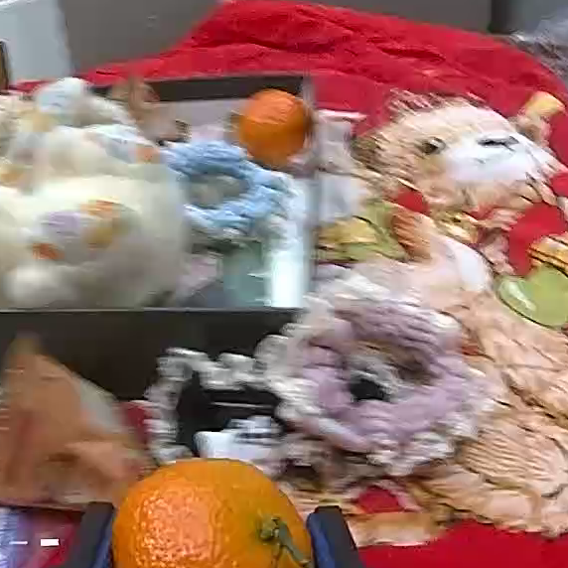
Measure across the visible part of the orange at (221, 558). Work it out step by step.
Actual size ~ 3.5 cm
Edges: (112, 558), (310, 558)
Size in the image = 310 - 112 = 198 px
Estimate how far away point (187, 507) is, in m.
0.103
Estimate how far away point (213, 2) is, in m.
1.072
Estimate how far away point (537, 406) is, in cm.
18.4
